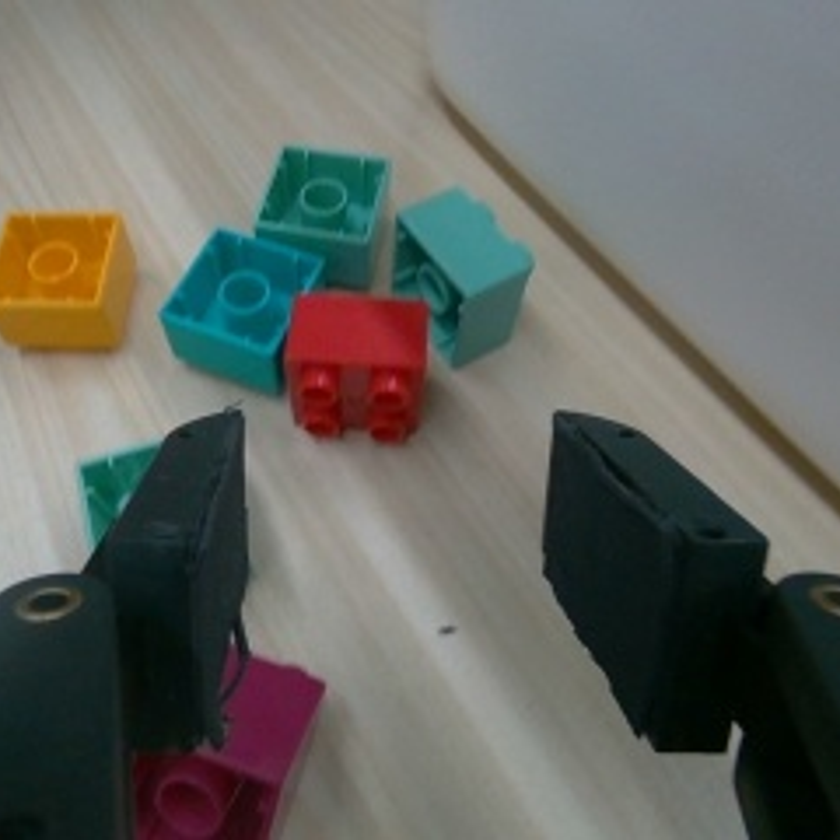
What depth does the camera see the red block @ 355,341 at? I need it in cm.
That's 17.1 cm.
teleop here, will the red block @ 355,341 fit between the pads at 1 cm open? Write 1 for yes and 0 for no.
0
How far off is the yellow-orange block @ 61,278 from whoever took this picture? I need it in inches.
About 7.7 in from the camera.
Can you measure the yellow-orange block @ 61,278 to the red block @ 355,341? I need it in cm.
Roughly 8.2 cm.
